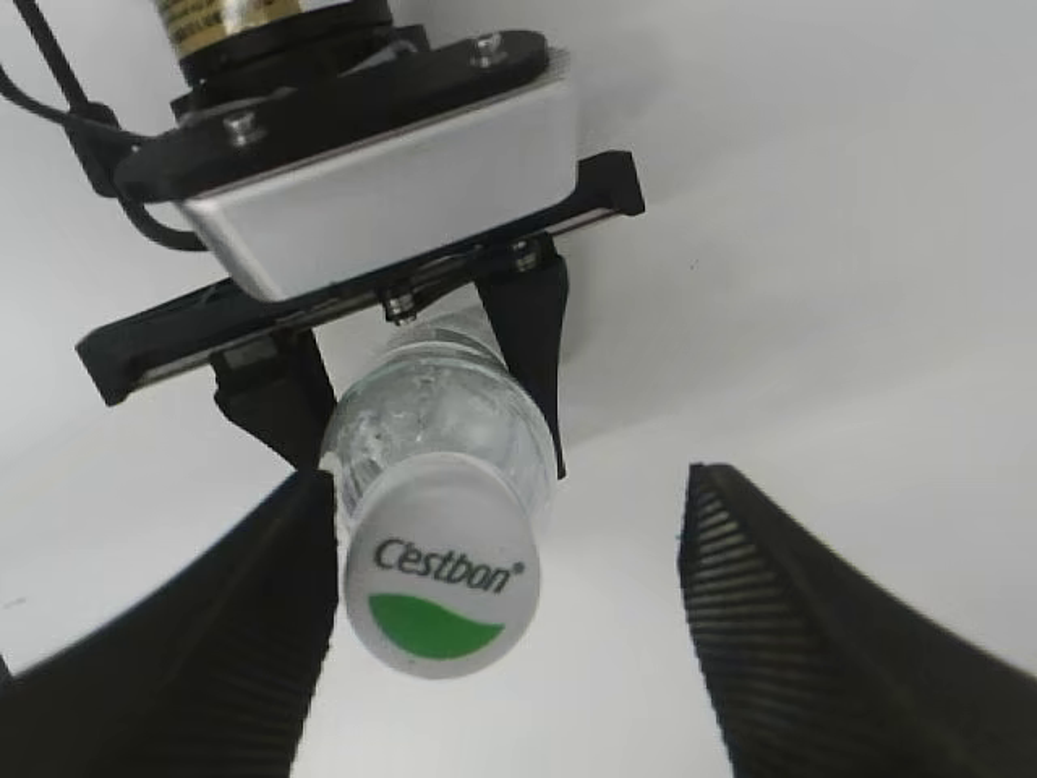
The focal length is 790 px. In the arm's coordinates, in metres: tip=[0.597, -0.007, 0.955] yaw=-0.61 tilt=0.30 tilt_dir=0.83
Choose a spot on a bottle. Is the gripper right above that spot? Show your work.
Bottle: at (448, 563)
Where the gripper would land: (511, 507)
Error right in the image ≈ -0.010 m
Error up in the image ≈ -0.008 m
Image right, in the arm's axes = (cos(yaw), sin(yaw)) = (cos(-0.61), sin(-0.61)) = (0.820, -0.573)
Image up, in the arm's axes = (-sin(yaw), cos(yaw)) = (0.573, 0.820)
Move = error right · image right + error up · image up = -0.010 · (0.820, -0.573) + (-0.008) · (0.573, 0.820) = (-0.013, -0.001) m
Goal = tip + move = (0.597, -0.007) + (-0.013, -0.001) = (0.584, -0.008) m
Distance to move = √((-0.013)² + (-0.001)²) = 0.013 m
Lined up (within 0.02 m)? 0.013 < 0.02, so yes
